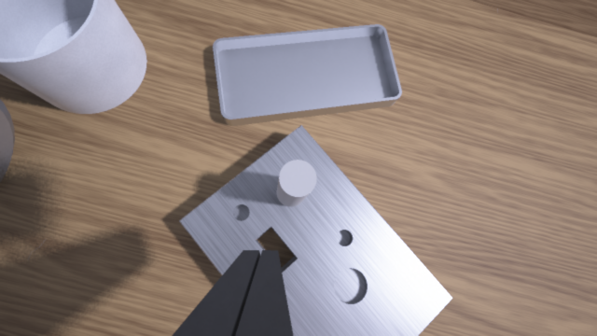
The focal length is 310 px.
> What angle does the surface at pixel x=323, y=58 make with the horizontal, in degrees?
0 degrees
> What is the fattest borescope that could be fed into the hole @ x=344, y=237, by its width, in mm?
8 millimetres
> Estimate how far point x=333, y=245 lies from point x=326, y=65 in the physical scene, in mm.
106 millimetres
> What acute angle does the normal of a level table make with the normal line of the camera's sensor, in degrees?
14 degrees
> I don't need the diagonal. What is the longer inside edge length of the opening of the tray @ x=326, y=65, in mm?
100 millimetres
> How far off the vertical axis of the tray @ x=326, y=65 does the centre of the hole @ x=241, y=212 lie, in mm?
89 millimetres
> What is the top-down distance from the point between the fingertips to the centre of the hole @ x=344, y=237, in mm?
39 millimetres
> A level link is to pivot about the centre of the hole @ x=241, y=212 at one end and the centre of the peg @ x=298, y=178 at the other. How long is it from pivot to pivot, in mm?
25 millimetres
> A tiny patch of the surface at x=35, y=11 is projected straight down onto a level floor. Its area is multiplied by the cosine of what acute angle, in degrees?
90 degrees
